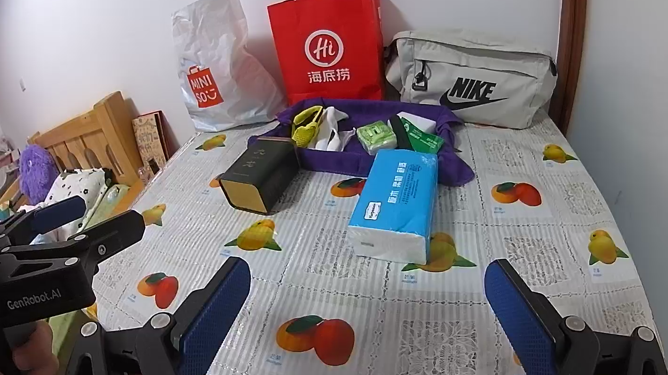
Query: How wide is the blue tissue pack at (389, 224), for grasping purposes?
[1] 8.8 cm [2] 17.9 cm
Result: [1]
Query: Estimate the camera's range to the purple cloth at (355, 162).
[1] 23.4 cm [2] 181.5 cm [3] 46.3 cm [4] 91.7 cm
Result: [3]
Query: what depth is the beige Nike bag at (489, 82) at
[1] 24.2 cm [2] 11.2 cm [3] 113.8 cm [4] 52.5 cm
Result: [4]
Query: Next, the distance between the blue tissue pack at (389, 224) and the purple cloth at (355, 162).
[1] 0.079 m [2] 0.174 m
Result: [2]
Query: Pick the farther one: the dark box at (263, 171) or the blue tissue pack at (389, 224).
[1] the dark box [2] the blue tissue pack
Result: [1]
